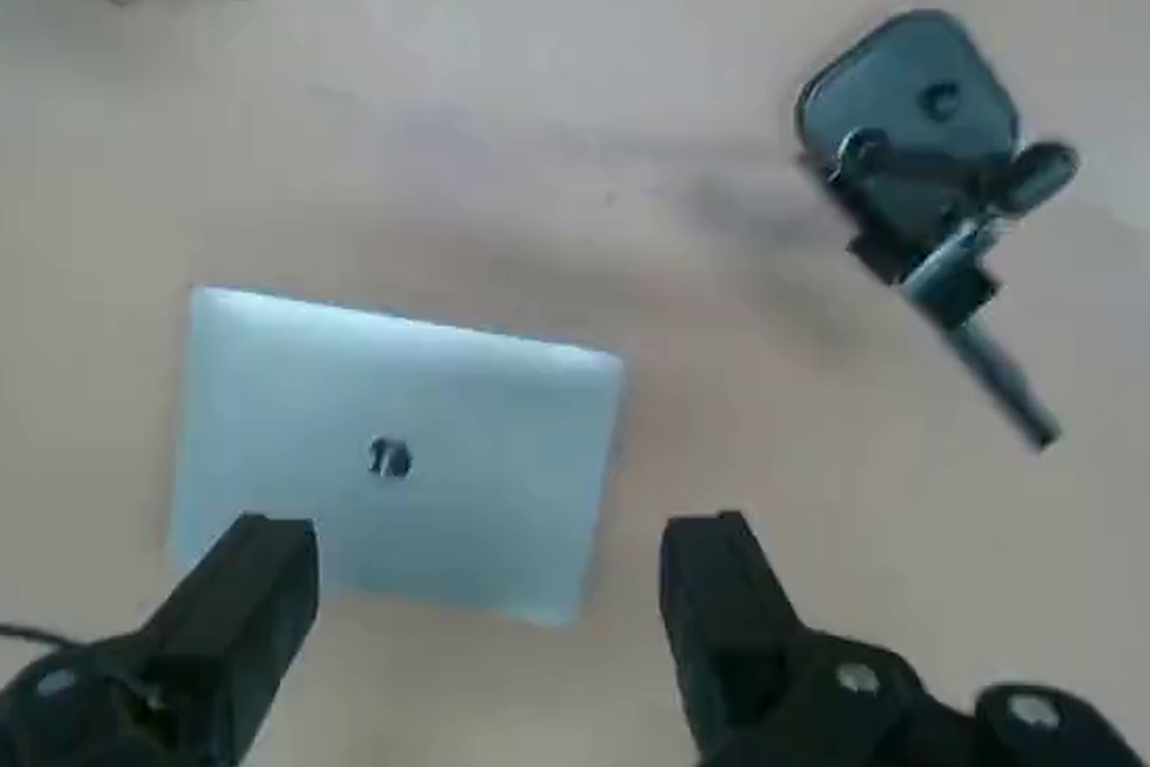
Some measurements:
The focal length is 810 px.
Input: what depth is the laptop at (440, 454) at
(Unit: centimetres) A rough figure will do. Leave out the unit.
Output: 57
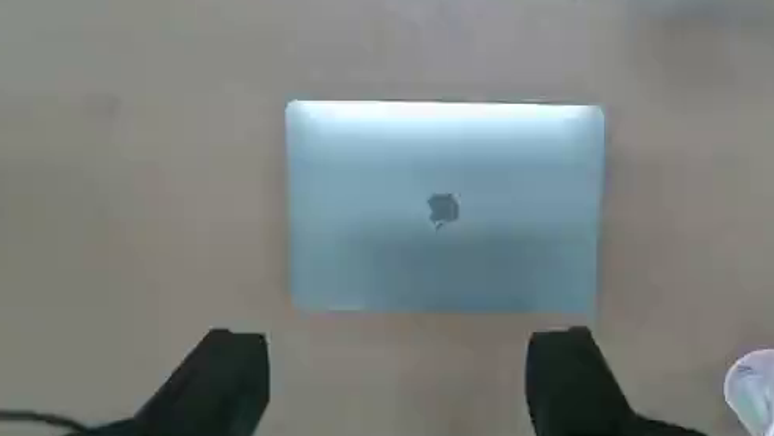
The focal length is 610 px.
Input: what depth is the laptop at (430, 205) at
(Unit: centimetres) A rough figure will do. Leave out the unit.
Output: 60
